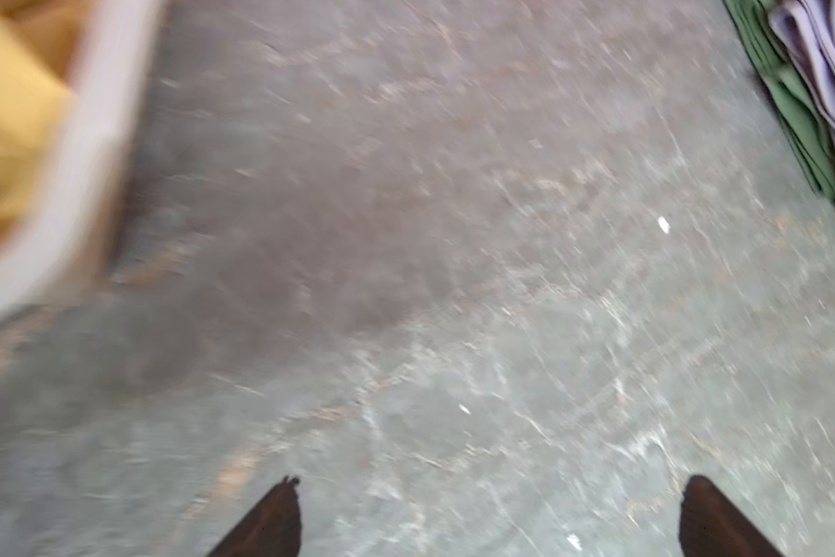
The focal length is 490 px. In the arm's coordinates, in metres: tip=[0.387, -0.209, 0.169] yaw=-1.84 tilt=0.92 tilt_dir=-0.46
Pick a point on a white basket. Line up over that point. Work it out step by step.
White basket: pixel (64, 228)
Spot straight below the gripper: (411, 481)
Error right in the image ≈ -0.117 m
Error up in the image ≈ 0.065 m
Image right, in the arm's axes = (cos(yaw), sin(yaw)) = (cos(-1.84), sin(-1.84)) = (-0.266, -0.964)
Image up, in the arm's axes = (-sin(yaw), cos(yaw)) = (0.964, -0.266)
Move = error right · image right + error up · image up = -0.117 · (-0.266, -0.964) + 0.065 · (0.964, -0.266) = (0.094, 0.095) m
New position = tip + move = (0.387, -0.209) + (0.094, 0.095) = (0.481, -0.114) m
Distance to move = √(0.094² + 0.095²) = 0.134 m
Lined up before moving (within 0.02 m)? 0.134 ≥ 0.02, so no
